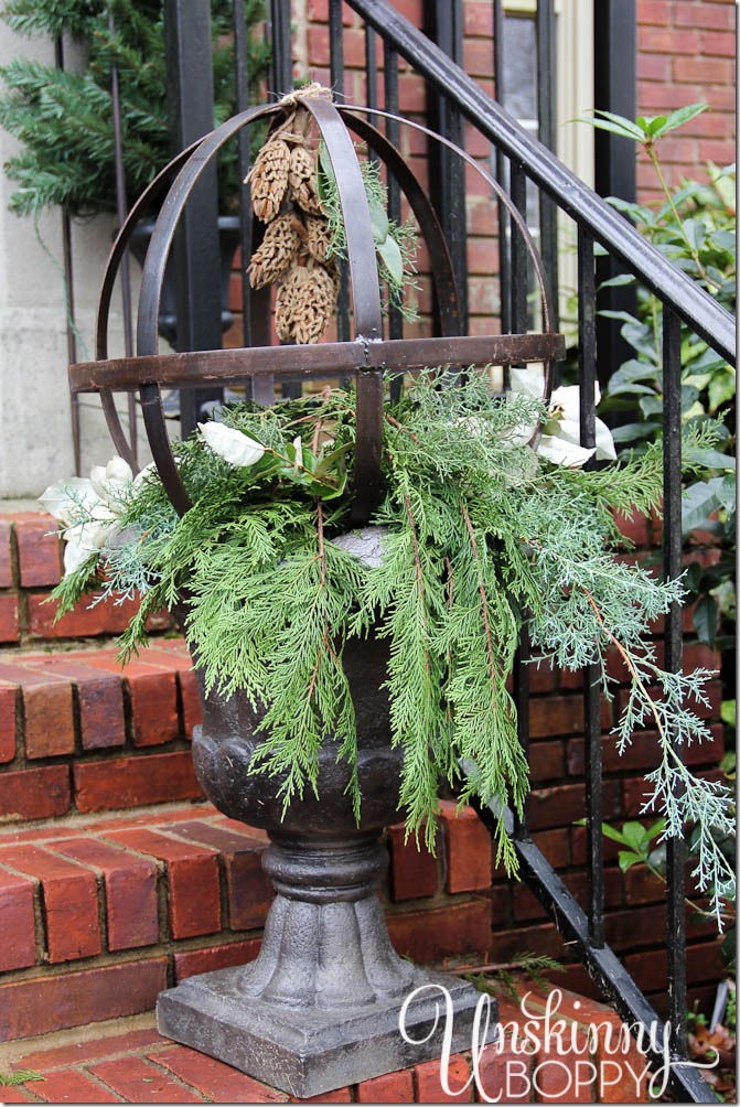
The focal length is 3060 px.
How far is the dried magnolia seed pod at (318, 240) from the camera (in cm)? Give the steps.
Edge pixels: (317, 217), (317, 263)
Real size ~ 4.6 cm
Size in the image = 263 - 217 = 46 px
Depth = focal length * real size / size in the image = 3060 * 4.6 / 46 = 306.0 cm
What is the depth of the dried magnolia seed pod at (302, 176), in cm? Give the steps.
Edge pixels: (299, 146), (307, 213)
Real size ~ 6.8 cm
Size in the image = sqrt((307 - 299)**2 + (213 - 146)**2) = 67 px
Depth = focal length * real size / size in the image = 3060 * 6.8 / 67 = 310.6 cm
